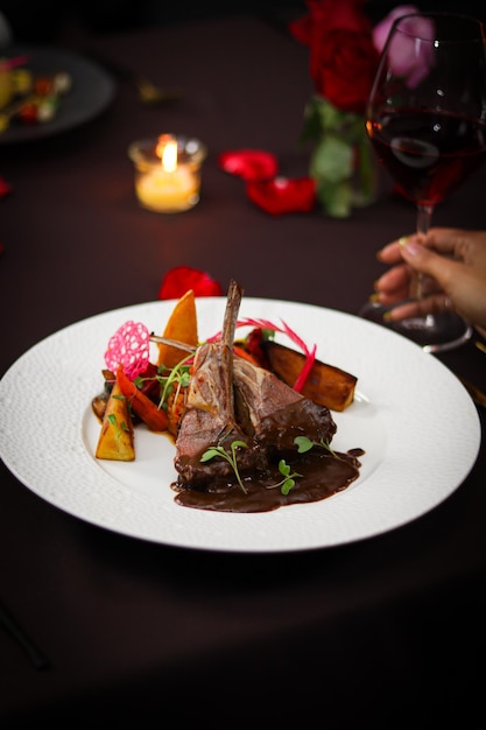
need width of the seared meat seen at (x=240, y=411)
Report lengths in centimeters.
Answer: 8.3 centimetres
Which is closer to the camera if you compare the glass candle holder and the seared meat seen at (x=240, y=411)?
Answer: the seared meat
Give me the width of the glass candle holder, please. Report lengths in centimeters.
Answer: 6.9 centimetres
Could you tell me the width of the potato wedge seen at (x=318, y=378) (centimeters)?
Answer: 2.3 centimetres
